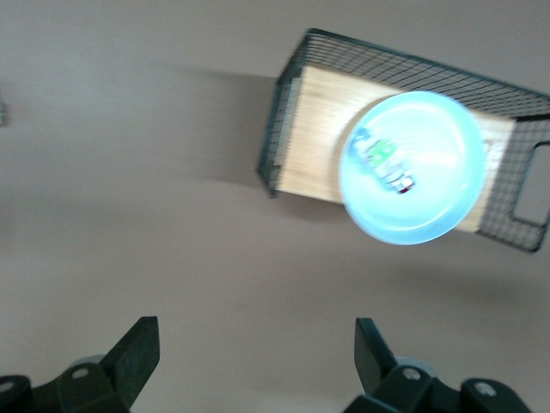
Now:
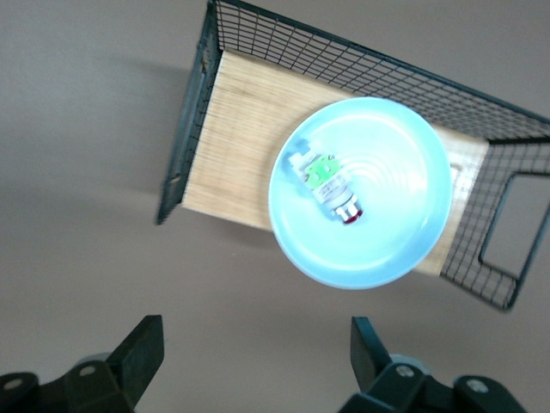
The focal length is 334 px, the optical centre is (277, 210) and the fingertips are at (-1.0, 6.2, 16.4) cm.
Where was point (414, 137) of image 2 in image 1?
[453, 120]
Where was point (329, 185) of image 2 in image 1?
[387, 164]
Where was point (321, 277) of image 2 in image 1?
[382, 236]
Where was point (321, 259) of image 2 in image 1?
[381, 222]
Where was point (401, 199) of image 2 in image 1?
[443, 171]
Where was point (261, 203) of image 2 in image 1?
[332, 181]
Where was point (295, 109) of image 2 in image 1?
[355, 105]
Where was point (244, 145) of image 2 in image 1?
[317, 136]
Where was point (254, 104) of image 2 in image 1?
[324, 103]
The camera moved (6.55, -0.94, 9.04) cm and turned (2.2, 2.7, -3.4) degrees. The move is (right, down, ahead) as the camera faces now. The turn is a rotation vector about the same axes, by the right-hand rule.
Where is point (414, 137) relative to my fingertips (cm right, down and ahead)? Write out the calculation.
Match in image 1: (453, 120)
Lens distortion: small, but there's too little parallax to triangulate reliably
Depth ≈ 32.8 cm
Right of the camera = (x - centre x) · depth / focal length = (414 - 277) · 32.8 / 334 = 13.5 cm
Down from the camera = (y - centre y) · depth / focal length = (137 - 210) · 32.8 / 334 = -7.2 cm
From the fingertips = (right, down, depth) - fingertips = (13.5, -7.2, 32.8) - (-1.0, 6.2, 16.4) = (14.5, -13.4, 16.4) cm
If I closed now, would that point be between the fingertips? no
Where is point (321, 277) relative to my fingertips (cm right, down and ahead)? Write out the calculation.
Match in image 1: (382, 236)
Lens distortion: small
Without the rotation = (382, 236) rotated by (-2.2, -2.7, 3.4) degrees = (363, 254)
Parallax in x = 363 - 321 = 42 px
Pixels from centre = 363 - 277 = 86 px
Depth = (focal length · move right - pixels from centre · move ahead) / parallax = (334 · 6.55 - 86 · 9.04) / 42 = (2187.7 - 777.44) / 42 = 1410.26 / 42 = 33.6 cm
Right of the camera = (x - centre x) · depth / focal length = (321 - 277) · 33.6 / 334 = 4.4 cm
Down from the camera = (y - centre y) · depth / focal length = (277 - 210) · 33.6 / 334 = 6.7 cm
From the fingertips = (right, down, depth) - fingertips = (4.4, 6.7, 33.6) - (-1.0, 6.2, 16.4) = (5.4, 0.5, 17.2) cm
If I closed now, would that point be between the fingertips? no
